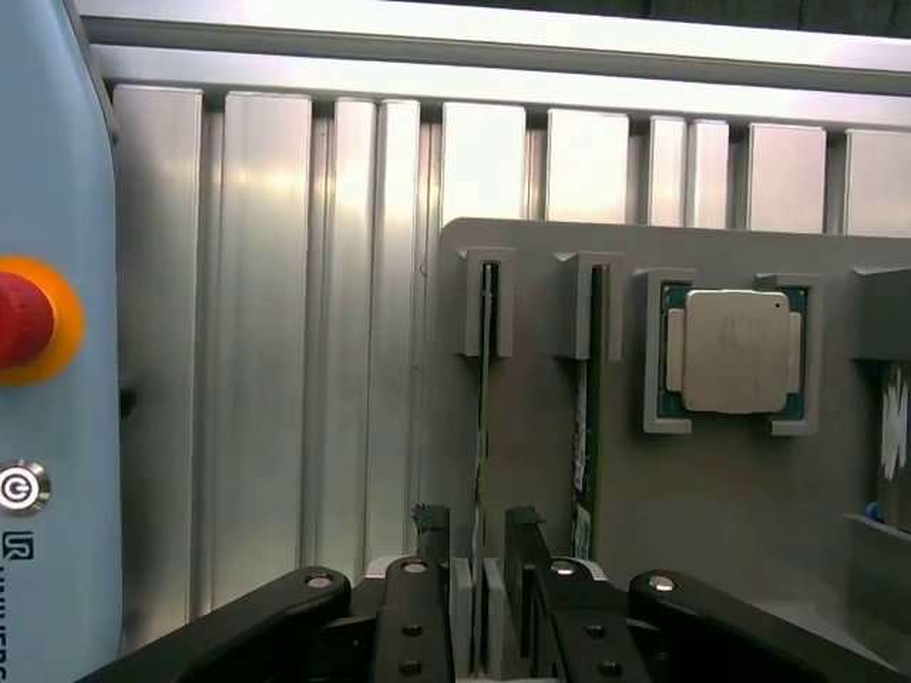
the square silver processor width across (centimeters) = 4
